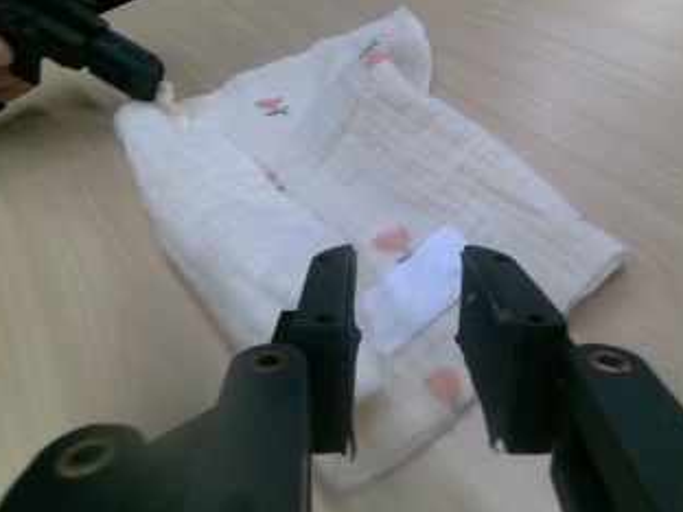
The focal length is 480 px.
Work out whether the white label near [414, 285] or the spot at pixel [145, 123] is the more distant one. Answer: spot at pixel [145, 123]
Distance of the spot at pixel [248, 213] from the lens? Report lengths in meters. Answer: 0.228
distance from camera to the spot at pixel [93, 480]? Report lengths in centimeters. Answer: 5.5
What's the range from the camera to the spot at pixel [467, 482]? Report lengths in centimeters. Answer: 14.8
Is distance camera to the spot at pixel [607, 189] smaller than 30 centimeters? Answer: Yes
